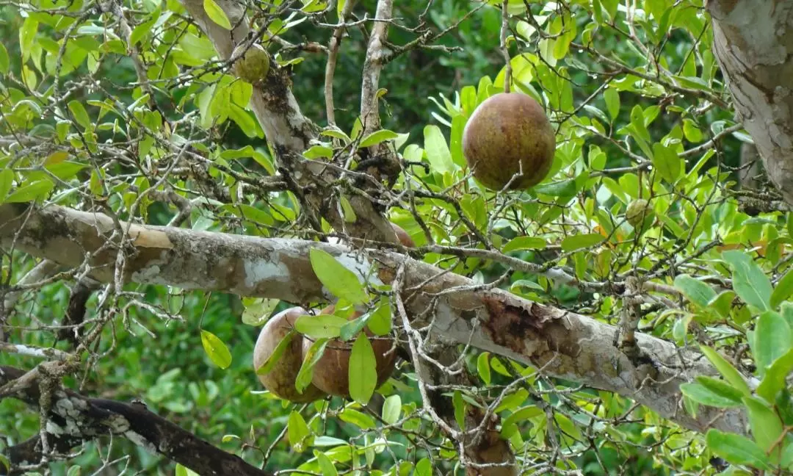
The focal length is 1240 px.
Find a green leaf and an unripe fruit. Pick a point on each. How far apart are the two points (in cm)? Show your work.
Green leaf: at (363, 370), depth ≈ 141.8 cm
Unripe fruit: at (509, 142), depth ≈ 157.4 cm
Gap across the image ≈ 32.9 cm
Depth gap = 157.4 − 141.8 = 15.6 cm
Distance = √(gap across the image² + depth gap²) = √(32.9² + 15.6²) = 36.4 cm
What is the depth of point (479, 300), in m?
1.563
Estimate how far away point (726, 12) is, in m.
1.291
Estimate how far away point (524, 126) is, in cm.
157.9
